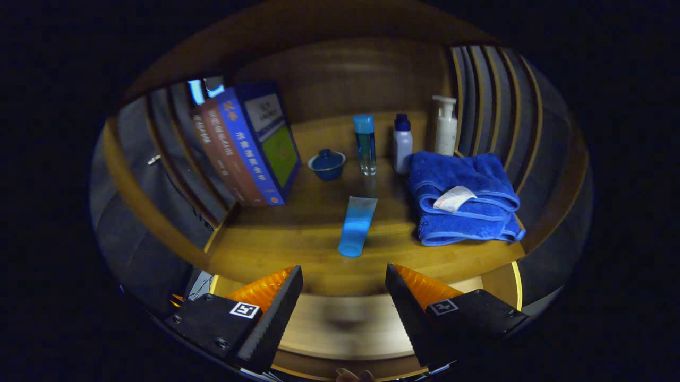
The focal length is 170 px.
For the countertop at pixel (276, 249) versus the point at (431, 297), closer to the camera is the point at (431, 297).
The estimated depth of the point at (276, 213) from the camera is 31.2 cm.
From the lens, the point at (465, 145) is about 31.7 cm away.
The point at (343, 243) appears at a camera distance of 21.2 cm.
